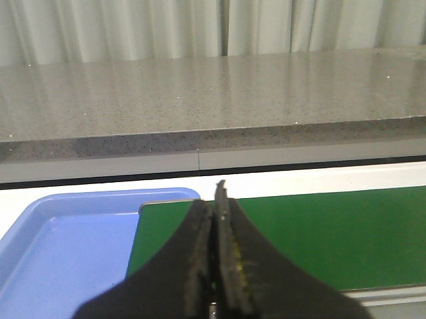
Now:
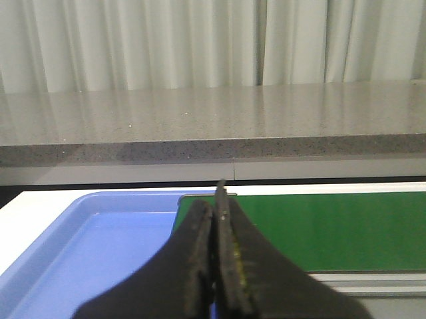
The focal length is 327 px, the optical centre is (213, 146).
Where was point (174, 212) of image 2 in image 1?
[137, 212]
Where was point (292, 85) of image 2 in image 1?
[258, 56]
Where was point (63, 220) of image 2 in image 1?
[15, 234]
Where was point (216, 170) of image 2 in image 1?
[180, 161]
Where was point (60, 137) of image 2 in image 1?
[6, 132]
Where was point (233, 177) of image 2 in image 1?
[198, 167]
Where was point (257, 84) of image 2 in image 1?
[223, 55]
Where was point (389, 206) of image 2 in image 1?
[350, 208]
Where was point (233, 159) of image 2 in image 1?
[197, 150]
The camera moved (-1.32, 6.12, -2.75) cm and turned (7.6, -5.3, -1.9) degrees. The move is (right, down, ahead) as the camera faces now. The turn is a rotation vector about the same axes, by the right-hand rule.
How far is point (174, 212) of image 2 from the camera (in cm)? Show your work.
In image 1: (137, 212)
Lens distortion: small
Without the rotation = (137, 212) rotated by (-7.6, 5.3, 1.9) degrees = (163, 255)
Shift in y = 255 − 212 = 43 px
Pixels from centre = 255 − 146 = 109 px
Depth = (focal length × move down − pixels from centre × move ahead) / shift = (327 × 6.12 − 109 × (-2.75)) / 43 = (2001.24 − (-299.75)) / 43 = 2300.99 / 43 = 53.5 cm
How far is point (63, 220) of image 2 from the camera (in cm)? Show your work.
In image 1: (15, 234)
Lens distortion: small
Without the rotation = (15, 234) rotated by (-7.6, 5.3, 1.9) degrees = (43, 270)
Shift in y = 270 − 220 = 50 px
Pixels from centre = 270 − 146 = 124 px
Depth = (focal length × move down − pixels from centre × move ahead) / shift = (327 × 6.12 − 124 × (-2.75)) / 50 = (2001.24 − (-341)) / 50 = 2342.24 / 50 = 46.8 cm
